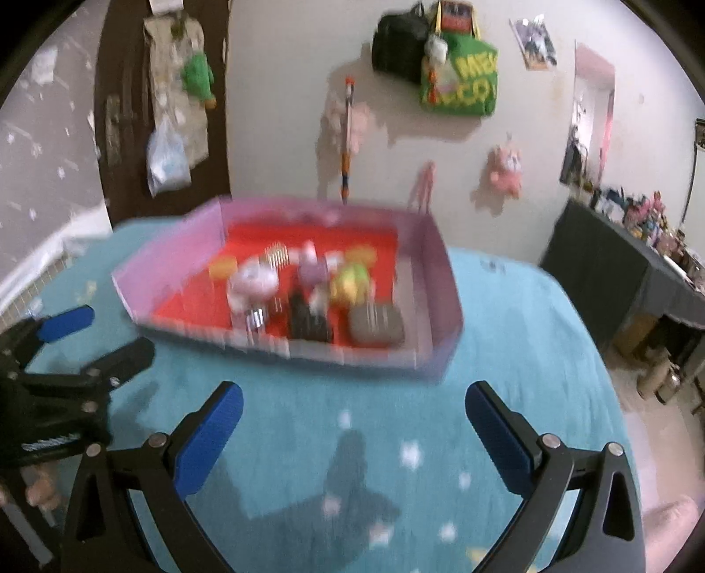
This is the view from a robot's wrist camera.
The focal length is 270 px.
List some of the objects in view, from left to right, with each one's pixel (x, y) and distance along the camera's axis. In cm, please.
1. white plastic bag: [168, 165]; 71.8 cm
2. black figurine: [303, 325]; 22.4 cm
3. purple toy: [310, 274]; 29.2 cm
4. pink plush toy: [335, 111]; 97.1 cm
5. yellow green toy: [350, 286]; 24.9 cm
6. pink box: [426, 294]; 29.8 cm
7. pink plush toy: [505, 176]; 96.5 cm

